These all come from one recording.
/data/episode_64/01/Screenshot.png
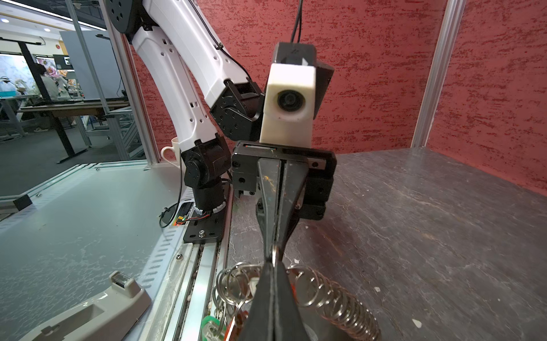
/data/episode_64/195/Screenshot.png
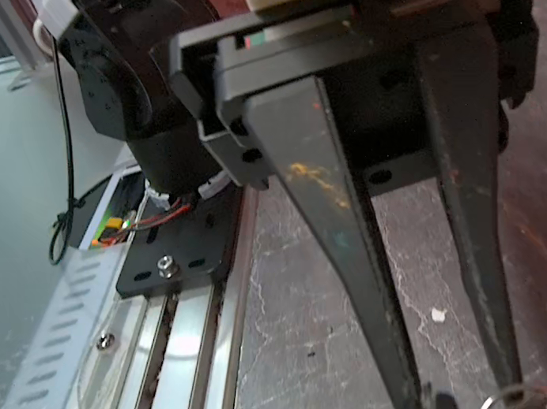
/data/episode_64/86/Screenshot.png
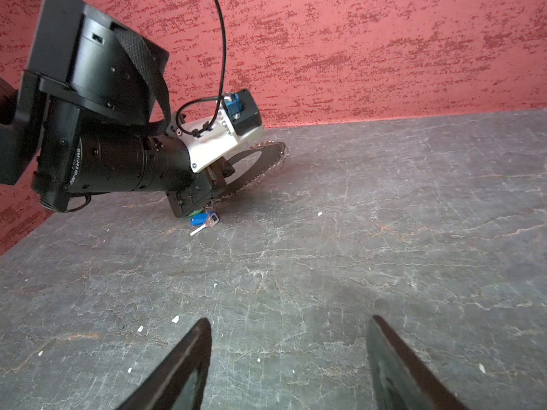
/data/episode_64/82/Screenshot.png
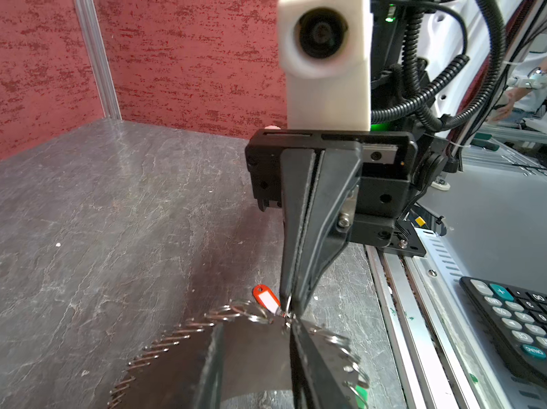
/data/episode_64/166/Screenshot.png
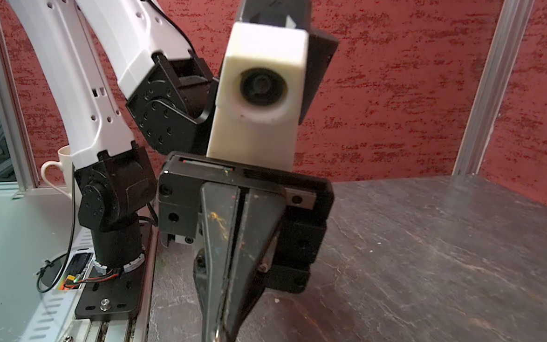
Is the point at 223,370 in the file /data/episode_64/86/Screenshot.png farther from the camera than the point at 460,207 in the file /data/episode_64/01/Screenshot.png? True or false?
false

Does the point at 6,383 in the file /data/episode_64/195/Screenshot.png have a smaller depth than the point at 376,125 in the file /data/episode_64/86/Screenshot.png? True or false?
true

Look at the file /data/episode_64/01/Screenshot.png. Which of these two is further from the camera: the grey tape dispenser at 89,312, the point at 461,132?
the point at 461,132

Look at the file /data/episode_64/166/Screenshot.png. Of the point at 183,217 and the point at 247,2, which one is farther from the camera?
the point at 183,217

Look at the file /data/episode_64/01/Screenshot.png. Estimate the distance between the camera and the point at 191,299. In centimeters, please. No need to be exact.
26 centimeters

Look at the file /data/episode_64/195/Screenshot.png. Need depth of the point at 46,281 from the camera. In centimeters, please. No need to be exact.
43 centimeters

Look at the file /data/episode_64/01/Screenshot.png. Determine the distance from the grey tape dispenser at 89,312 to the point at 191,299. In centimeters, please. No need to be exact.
11 centimeters

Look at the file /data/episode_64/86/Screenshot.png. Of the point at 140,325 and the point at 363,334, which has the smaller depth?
the point at 363,334

